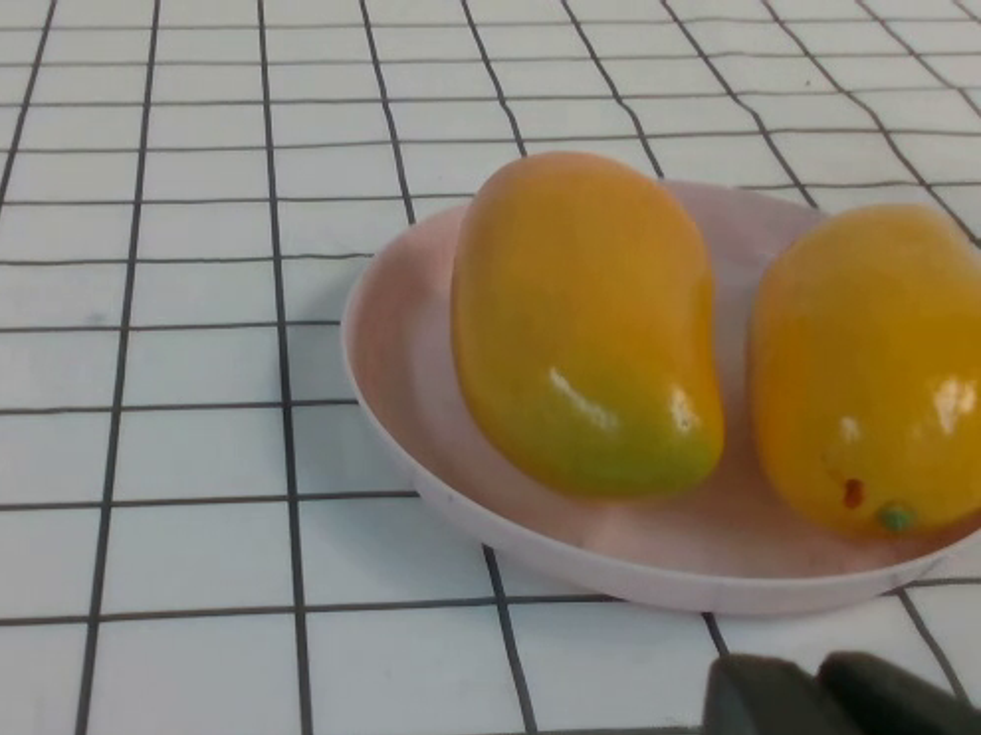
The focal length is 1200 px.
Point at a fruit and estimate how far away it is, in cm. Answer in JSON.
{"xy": [581, 272], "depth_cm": 29.0}
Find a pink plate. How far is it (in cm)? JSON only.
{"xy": [724, 545], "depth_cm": 30.1}
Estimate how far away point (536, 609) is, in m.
0.29
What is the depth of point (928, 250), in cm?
29.4
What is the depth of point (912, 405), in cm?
26.5
